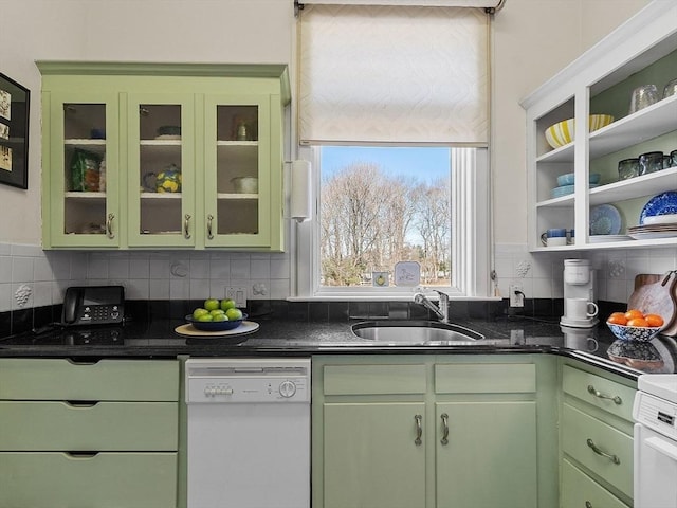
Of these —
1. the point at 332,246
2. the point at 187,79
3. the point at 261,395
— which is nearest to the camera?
the point at 261,395

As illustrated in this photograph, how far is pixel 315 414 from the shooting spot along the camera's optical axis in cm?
161

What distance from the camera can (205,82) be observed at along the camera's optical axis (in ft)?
6.40

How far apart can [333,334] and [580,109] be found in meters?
1.57

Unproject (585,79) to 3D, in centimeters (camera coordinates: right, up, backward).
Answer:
(115, 81, -186)

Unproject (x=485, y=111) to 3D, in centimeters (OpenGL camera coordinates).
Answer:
(85, 83, -233)

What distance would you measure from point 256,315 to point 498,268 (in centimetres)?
144

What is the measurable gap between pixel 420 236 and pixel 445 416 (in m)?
1.13

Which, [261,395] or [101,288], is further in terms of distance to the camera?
[101,288]

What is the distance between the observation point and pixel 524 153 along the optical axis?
2.38m

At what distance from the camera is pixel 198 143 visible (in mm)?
1941

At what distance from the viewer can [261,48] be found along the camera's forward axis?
230cm

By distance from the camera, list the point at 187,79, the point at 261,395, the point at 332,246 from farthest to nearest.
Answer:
1. the point at 332,246
2. the point at 187,79
3. the point at 261,395

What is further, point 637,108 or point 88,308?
point 88,308

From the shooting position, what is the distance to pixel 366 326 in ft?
7.20

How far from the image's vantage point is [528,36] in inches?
93.9

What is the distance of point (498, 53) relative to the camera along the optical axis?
2371 mm

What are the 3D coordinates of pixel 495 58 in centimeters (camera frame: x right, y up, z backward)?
(93, 115, -237)

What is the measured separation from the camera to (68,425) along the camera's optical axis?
155 cm

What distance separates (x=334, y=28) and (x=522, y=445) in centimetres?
231

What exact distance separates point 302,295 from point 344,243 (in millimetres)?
406

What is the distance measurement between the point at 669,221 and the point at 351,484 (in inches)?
63.1
